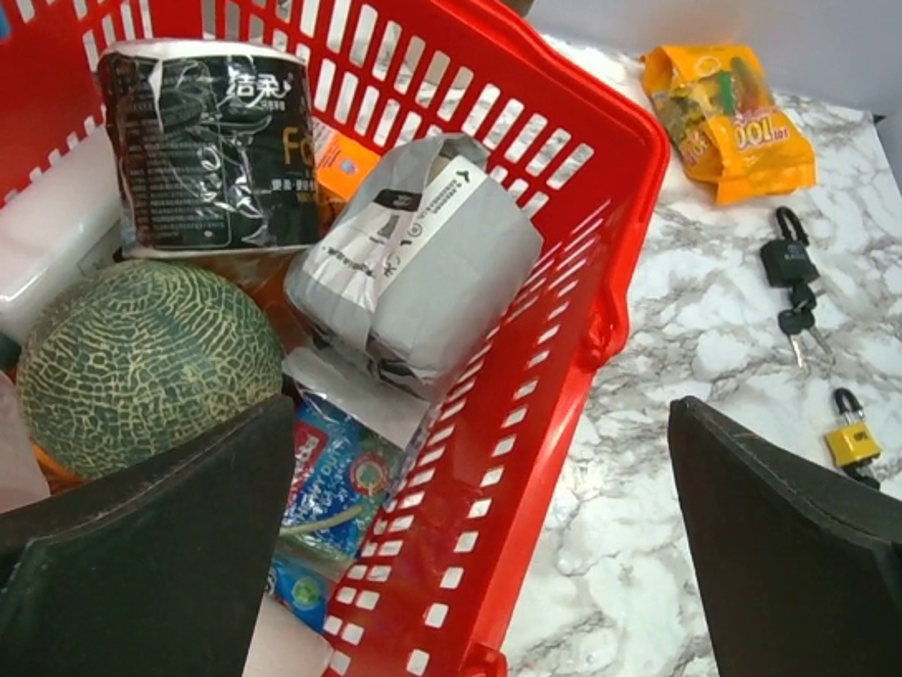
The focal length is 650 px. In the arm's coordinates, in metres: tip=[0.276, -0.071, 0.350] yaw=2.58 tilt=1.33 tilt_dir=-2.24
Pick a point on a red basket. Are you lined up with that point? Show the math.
Red basket: pixel (419, 611)
Going straight down, the gripper lands at: (321, 544)
Gap right in the image: about 0.031 m
Gap up in the image: about -0.038 m
Image right, in the arm's axes = (cos(yaw), sin(yaw)) = (cos(2.58), sin(2.58)) = (-0.846, 0.533)
Image up, in the arm's axes = (-sin(yaw), cos(yaw)) = (-0.533, -0.846)
Move = gap right * image right + gap up * image up = 0.031 * (-0.846, 0.533) + (-0.038) * (-0.533, -0.846) = (-0.006, 0.049) m
Goal = tip + move = (0.276, -0.071) + (-0.006, 0.049) = (0.270, -0.022) m
Distance to move = sqrt((-0.006)^2 + 0.049^2) = 0.049 m
Lined up (within 0.02 m)? 0.049 >= 0.02, so no
